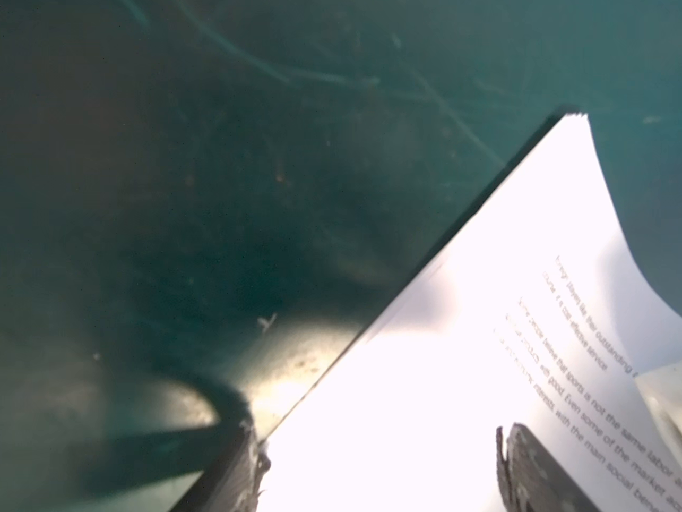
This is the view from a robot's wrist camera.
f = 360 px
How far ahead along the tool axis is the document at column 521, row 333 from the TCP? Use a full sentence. For the fingertips to be even with the document at column 521, row 333, the arm must advance 3.5 centimetres.
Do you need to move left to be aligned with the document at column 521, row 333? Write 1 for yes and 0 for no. 0
